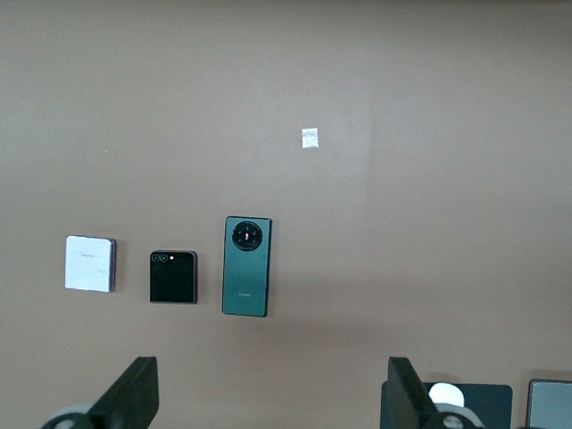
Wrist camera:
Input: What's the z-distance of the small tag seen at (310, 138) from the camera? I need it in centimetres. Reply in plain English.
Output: From where the picture was taken, the small tag seen at (310, 138) is about 60.2 centimetres away.
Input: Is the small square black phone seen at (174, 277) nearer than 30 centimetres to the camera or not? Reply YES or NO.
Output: NO.
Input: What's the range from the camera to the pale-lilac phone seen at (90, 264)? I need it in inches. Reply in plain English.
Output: The pale-lilac phone seen at (90, 264) is at a depth of 24.4 inches.
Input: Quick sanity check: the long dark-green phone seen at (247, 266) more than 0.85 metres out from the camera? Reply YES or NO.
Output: NO.
